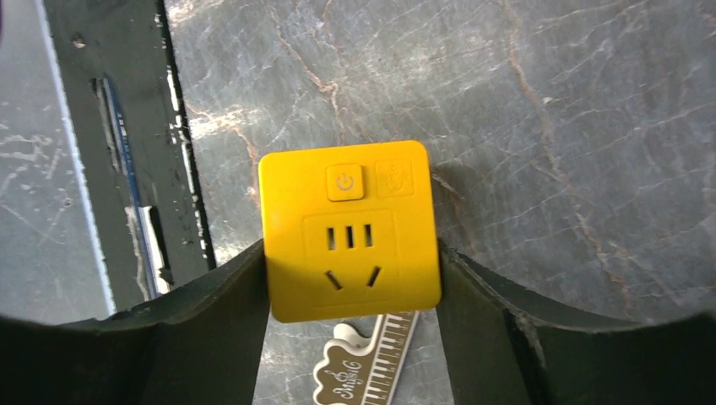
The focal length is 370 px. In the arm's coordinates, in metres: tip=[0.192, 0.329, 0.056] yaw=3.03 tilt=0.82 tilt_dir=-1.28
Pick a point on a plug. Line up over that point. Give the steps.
Plug: pixel (346, 194)
Where the gripper would land: (352, 244)
Offset right in the image ≈ 0.006 m
Offset up in the image ≈ 0.024 m
Image right, in the arm's axes = (cos(yaw), sin(yaw)) = (cos(3.03), sin(3.03)) = (-0.994, 0.111)
Image up, in the arm's axes = (-sin(yaw), cos(yaw)) = (-0.111, -0.994)
Move = offset right × image right + offset up × image up = 0.006 × (-0.994, 0.111) + 0.024 × (-0.111, -0.994) = (-0.009, -0.023) m
New position = tip + move = (0.192, 0.329) + (-0.009, -0.023) = (0.183, 0.306) m
Distance to move = √((-0.009)² + (-0.023)²) = 0.025 m
Lined up before the move (within 0.02 m)? 0.025 ≥ 0.02, so no
